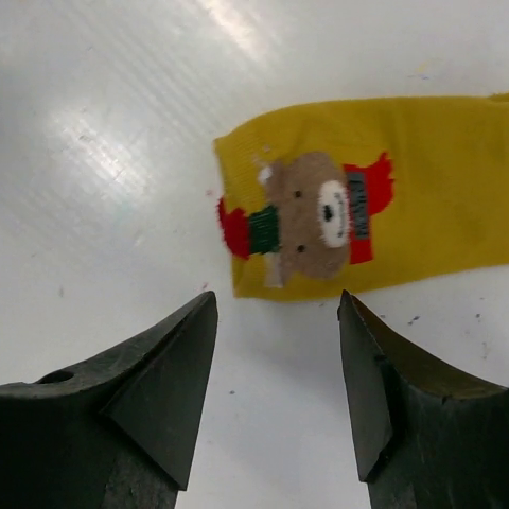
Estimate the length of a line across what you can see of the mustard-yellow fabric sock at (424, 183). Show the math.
Physical size: about 8.0 cm
Endpoints: (415, 98), (434, 275)
Size in the image = sqrt((434 - 415)^2 + (275 - 98)^2) = 178 px
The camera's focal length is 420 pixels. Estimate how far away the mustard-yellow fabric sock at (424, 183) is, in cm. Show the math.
Depth = focal length * physical size / size in the image = 420 * 8.0 / 178 = 18.9 cm
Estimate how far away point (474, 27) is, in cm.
17.3
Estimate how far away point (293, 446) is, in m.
0.22
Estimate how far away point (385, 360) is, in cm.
8.7
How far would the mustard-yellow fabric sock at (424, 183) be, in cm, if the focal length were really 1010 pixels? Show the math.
Depth = focal length * physical size / size in the image = 1010 * 8.0 / 178 = 45.4 cm
